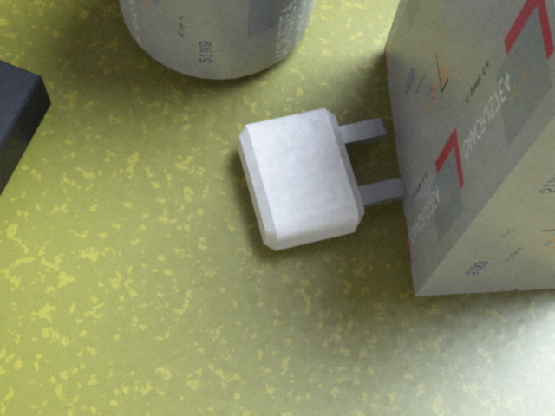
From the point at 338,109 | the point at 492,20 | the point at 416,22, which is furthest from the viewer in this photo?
the point at 338,109

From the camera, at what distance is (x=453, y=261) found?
0.887 feet

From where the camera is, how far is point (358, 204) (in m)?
0.298

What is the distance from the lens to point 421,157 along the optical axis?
289mm

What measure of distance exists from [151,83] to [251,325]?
0.300 feet

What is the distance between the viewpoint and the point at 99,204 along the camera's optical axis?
1.021 ft

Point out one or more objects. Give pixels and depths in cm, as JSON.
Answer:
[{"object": "plug", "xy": [310, 177], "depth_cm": 29.9}]

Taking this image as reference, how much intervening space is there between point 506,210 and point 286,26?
0.110m

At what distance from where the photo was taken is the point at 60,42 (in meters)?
0.331

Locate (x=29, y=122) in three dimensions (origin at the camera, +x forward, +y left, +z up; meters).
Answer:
(0.309, 0.080, 0.028)

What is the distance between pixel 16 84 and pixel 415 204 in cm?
13.2

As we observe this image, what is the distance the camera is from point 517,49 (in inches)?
7.83

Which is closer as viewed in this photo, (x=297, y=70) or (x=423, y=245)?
(x=423, y=245)

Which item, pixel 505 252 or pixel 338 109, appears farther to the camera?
pixel 338 109

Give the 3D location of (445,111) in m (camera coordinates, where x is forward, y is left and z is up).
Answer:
(0.258, -0.046, 0.026)

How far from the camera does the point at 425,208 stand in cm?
28.6

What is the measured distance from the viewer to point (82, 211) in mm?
310

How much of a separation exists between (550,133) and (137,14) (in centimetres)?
16.0
